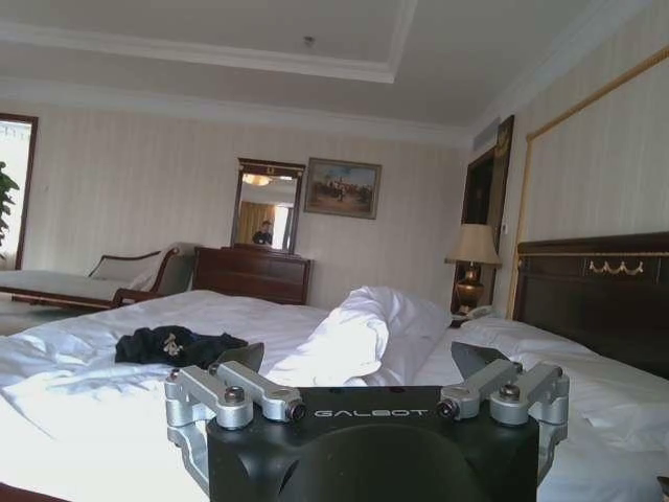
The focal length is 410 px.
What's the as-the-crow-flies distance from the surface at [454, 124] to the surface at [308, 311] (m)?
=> It's about 2.947 m.
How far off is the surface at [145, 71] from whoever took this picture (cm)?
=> The depth is 385.2 cm.
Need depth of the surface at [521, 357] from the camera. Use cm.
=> About 157.4 cm from the camera.
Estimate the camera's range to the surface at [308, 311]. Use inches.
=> 91.7 in from the camera.
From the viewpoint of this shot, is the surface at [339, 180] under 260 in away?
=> Yes.
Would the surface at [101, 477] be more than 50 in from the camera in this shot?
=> No.
